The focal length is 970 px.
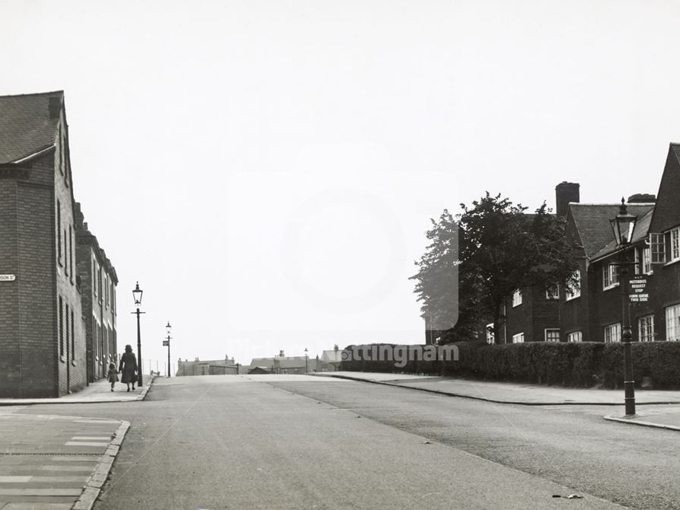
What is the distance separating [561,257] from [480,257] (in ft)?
11.6

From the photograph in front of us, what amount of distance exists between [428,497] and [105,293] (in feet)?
183

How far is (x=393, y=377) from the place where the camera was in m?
43.4

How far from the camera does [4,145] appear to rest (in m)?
31.3

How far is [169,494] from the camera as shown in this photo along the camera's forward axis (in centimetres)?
959

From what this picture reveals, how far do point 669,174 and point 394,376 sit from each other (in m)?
15.4

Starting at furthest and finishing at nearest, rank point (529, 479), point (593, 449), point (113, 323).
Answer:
1. point (113, 323)
2. point (593, 449)
3. point (529, 479)

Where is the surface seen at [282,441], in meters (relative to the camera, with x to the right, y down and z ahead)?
(-0.86, 2.82, 14.64)

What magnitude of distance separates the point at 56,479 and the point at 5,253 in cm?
2033

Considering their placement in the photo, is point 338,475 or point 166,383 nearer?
point 338,475

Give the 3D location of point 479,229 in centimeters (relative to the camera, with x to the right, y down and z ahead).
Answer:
(578, -106, 4010)

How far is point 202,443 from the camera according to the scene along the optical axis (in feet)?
47.3

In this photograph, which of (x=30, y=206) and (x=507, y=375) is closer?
(x=30, y=206)

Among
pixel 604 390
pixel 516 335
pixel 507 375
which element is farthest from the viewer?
pixel 516 335

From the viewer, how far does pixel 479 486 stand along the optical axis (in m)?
9.98

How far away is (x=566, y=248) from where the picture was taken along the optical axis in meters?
40.7

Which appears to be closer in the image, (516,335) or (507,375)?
(507,375)

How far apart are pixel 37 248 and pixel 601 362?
17.9m

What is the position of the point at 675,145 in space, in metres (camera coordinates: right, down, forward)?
(12.56, -4.13, 36.24)

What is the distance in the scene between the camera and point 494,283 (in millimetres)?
39821

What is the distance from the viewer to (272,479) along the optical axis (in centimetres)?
1051

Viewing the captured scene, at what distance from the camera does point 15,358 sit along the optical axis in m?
29.2

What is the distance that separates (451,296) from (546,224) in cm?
506
